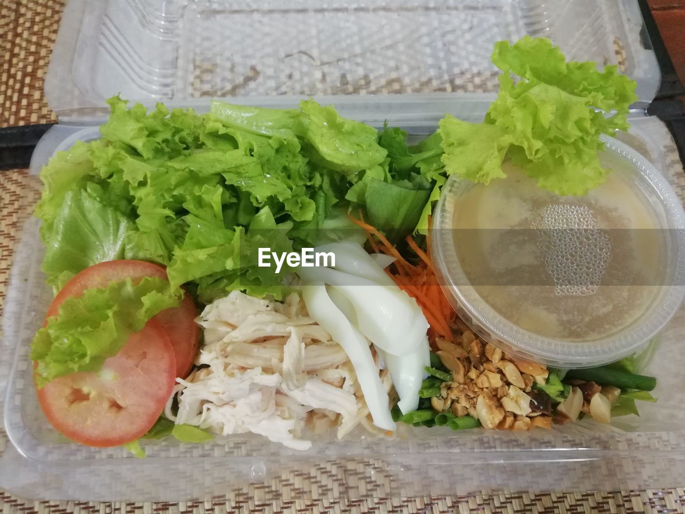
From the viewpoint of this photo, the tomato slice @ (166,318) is 0.211 m away.
